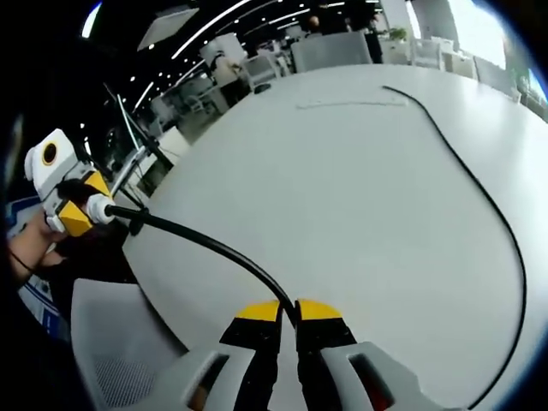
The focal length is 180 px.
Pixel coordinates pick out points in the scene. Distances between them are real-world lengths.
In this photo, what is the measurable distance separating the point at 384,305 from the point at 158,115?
230.10 inches

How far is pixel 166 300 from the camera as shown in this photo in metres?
0.227

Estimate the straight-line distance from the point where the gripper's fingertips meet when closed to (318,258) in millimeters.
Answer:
72

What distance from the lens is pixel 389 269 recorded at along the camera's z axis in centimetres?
14.9

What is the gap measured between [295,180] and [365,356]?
0.822ft

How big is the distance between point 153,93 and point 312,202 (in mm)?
5957

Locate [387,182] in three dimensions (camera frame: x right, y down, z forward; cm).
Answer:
(13.8, -3.9, 20.6)

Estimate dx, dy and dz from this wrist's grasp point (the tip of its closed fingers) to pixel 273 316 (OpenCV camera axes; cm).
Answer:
(-0.8, -0.9, -4.5)

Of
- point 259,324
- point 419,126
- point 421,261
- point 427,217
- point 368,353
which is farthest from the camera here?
point 419,126

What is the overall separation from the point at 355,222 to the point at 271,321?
0.505 ft

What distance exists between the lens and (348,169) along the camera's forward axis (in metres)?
0.246

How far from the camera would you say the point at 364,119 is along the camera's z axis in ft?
1.013

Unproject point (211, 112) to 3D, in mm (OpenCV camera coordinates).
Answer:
(-1808, -2585, 3909)

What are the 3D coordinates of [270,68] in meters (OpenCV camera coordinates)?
(-0.180, -2.197, 2.119)

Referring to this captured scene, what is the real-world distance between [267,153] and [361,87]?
390 mm

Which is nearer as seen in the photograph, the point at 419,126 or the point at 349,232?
the point at 349,232

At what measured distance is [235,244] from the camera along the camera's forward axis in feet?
0.797

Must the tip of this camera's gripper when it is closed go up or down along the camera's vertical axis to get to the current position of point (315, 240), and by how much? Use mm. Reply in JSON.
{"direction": "up", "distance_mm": 30}

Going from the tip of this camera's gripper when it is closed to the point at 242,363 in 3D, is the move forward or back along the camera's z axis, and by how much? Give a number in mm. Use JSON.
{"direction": "back", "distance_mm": 82}

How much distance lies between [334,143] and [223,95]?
12.495ft

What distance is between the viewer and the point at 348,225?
0.196m

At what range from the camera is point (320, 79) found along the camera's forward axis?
23.66 inches

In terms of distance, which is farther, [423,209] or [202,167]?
[202,167]

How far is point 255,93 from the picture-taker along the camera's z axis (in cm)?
77.9

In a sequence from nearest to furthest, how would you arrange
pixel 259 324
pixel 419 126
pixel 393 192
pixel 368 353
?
pixel 368 353
pixel 259 324
pixel 393 192
pixel 419 126

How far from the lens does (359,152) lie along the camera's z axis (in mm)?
257

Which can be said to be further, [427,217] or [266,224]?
[266,224]
